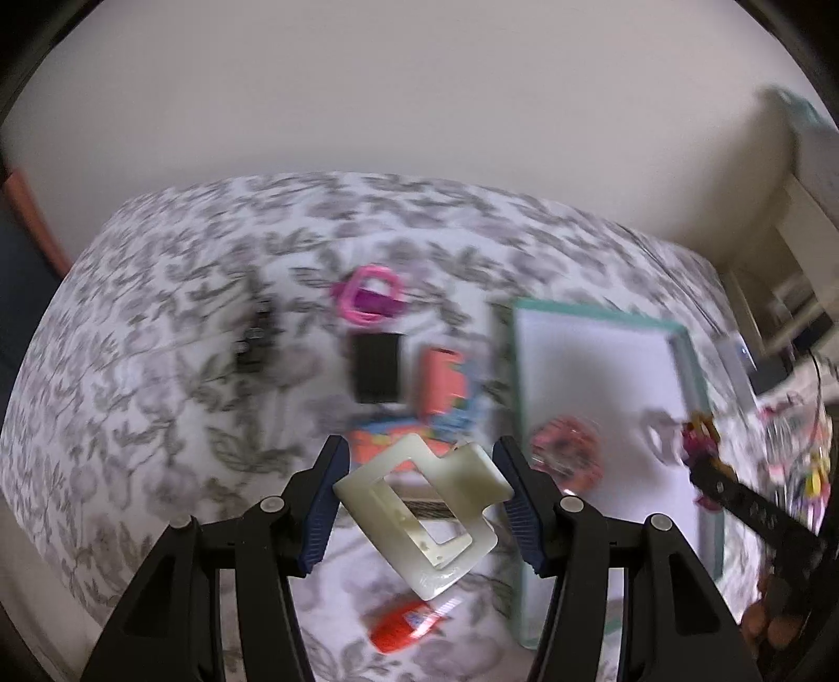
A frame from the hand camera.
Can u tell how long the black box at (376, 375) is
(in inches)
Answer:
The object referred to as the black box at (376, 375) is roughly 2.3 inches long.
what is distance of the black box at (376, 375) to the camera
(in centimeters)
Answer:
The distance between the lens and the black box at (376, 375) is 24.8 centimeters.
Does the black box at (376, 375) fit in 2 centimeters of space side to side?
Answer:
nope
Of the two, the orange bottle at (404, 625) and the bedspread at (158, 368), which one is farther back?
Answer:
Checking the orange bottle at (404, 625) against the bedspread at (158, 368), the farther from the camera turns out to be the bedspread.
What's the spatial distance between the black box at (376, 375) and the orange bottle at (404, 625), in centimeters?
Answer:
distance from the black box at (376, 375) to the orange bottle at (404, 625) is roughly 19.0 centimeters
